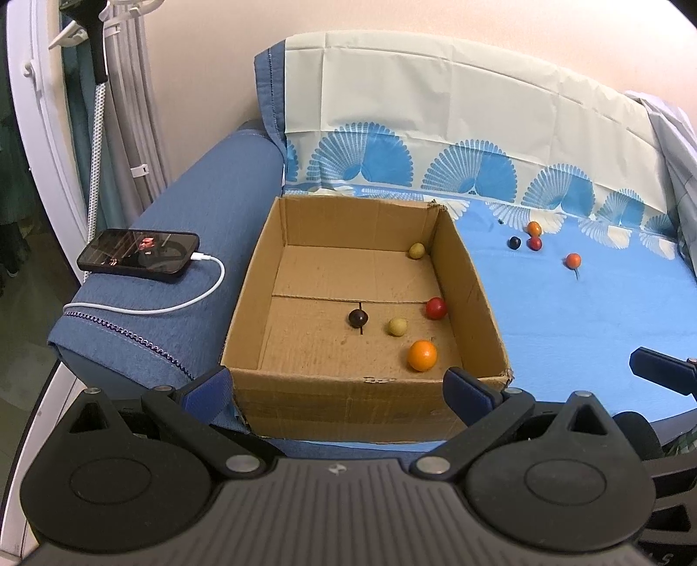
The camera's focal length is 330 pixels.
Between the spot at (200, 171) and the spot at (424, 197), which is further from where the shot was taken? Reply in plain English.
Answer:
The spot at (424, 197) is further.
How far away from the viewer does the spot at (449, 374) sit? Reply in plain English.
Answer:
The camera is 12.7 cm from the spot at (449, 374).
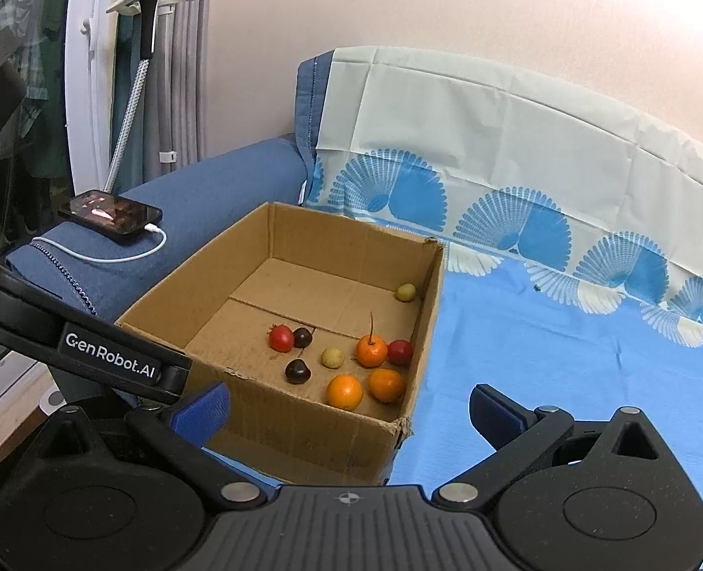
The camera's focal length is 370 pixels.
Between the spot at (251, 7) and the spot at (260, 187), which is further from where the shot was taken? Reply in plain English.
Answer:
The spot at (251, 7) is further.
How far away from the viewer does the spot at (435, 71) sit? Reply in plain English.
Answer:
The camera is 68.9 cm from the spot at (435, 71).
